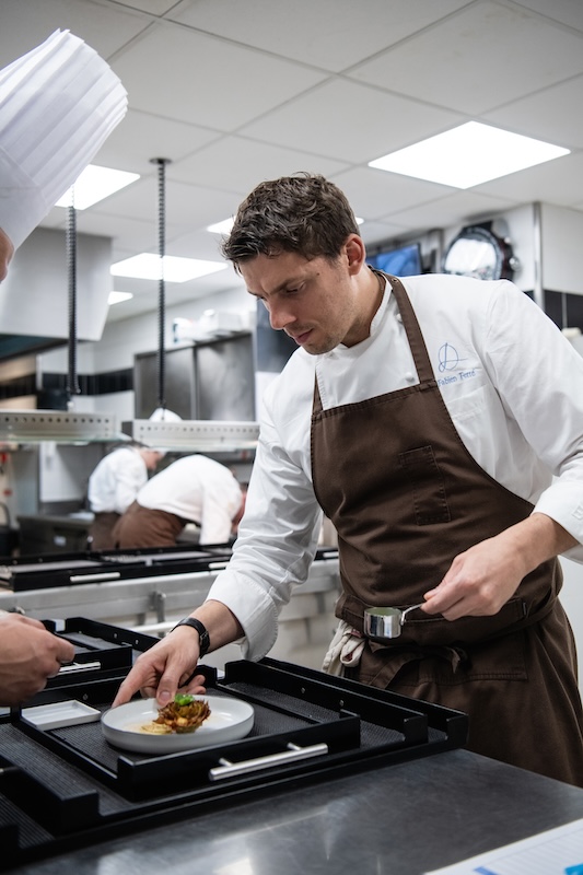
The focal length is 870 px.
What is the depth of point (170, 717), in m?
1.154
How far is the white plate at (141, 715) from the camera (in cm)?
113.1
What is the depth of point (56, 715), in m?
1.259
